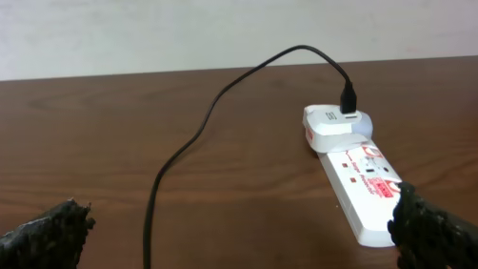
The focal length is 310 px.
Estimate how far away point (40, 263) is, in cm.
7.2
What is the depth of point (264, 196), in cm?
32.6
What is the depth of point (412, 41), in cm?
61.5
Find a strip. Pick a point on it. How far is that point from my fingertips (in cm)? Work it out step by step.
Where the fingertips would meet: at (230, 228), depth ≈ 9.5 cm
Strip: at (359, 178), depth ≈ 30.7 cm
Forward = object depth - fingertip depth = 30.7 - 9.5 = 21.2 cm
Right of the fingertips ≈ 12.8 cm
Down from the fingertips ≈ 2.9 cm
Distance = √(forward² + right² + down²) = √(21.2² + 12.8² + 2.9²) = 24.9 cm
